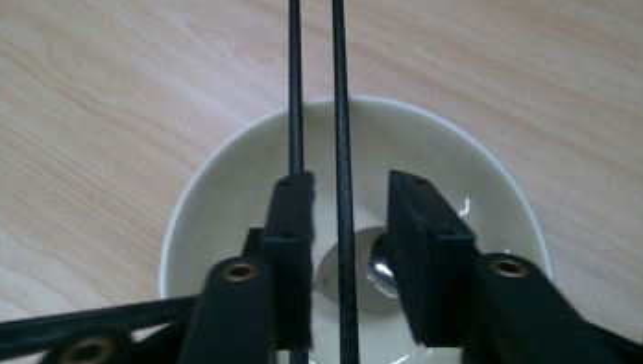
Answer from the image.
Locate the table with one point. (438, 39)
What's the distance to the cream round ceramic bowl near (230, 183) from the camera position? 14.7 cm
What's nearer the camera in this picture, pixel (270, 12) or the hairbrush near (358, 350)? no hairbrush visible
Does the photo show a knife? no
